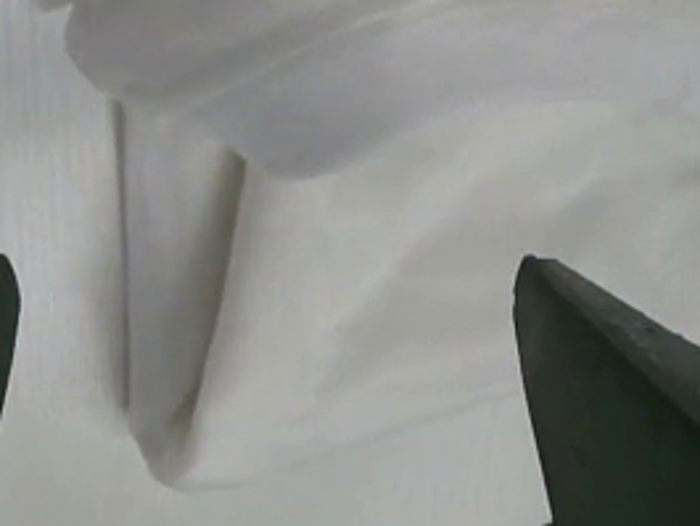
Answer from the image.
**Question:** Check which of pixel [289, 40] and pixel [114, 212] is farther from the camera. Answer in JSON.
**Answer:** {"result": "pixel [114, 212]"}

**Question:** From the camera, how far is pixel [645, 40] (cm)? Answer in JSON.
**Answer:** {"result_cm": 21.3}

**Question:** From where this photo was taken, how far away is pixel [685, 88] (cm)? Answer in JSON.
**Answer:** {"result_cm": 23.4}

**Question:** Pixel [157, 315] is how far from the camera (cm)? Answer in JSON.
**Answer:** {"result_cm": 23.5}

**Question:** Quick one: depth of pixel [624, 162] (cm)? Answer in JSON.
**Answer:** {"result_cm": 27.9}

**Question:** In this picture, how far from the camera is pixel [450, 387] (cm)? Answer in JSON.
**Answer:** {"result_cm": 27.5}

